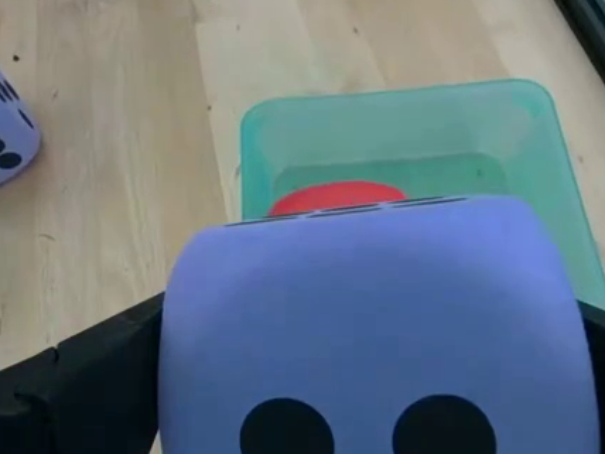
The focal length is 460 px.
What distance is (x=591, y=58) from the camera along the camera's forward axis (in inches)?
13.90

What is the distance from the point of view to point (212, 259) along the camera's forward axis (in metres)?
0.081

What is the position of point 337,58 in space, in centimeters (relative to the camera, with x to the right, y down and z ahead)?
(2.9, -13.8, 37.6)

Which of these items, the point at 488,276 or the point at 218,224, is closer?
the point at 488,276

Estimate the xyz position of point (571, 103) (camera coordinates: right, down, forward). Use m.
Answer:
(0.205, -0.094, 0.343)

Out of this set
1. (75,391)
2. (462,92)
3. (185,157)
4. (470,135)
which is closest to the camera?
(75,391)

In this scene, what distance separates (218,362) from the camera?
2.99 inches

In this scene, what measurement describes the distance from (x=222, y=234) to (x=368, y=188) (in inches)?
6.36

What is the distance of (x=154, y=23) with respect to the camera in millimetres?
409

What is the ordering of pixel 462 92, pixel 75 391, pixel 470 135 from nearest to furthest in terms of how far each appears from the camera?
pixel 75 391
pixel 462 92
pixel 470 135

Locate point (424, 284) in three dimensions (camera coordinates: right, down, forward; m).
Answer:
(0.020, 0.009, 0.073)

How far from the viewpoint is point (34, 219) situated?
0.341 m

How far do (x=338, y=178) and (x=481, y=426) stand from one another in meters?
0.265

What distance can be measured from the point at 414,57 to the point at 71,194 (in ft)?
0.952

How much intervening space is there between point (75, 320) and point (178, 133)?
15.6 cm

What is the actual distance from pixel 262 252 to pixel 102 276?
27.7 centimetres

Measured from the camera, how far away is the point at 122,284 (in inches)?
12.42

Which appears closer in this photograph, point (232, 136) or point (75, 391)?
point (75, 391)

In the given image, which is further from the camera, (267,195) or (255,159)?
(267,195)

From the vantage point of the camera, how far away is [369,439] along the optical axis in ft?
0.243

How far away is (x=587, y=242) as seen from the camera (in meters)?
0.245

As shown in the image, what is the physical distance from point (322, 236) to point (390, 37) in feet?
1.147

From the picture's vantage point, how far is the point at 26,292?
32.0cm
